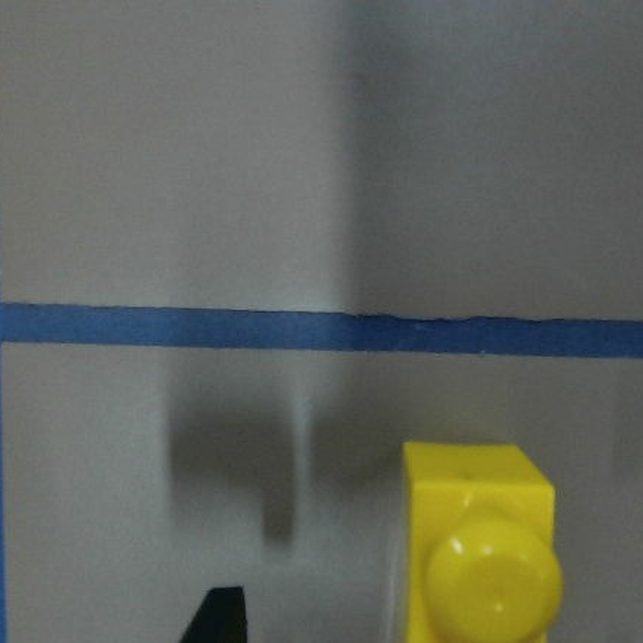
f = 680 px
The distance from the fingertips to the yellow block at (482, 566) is 0.03 m.
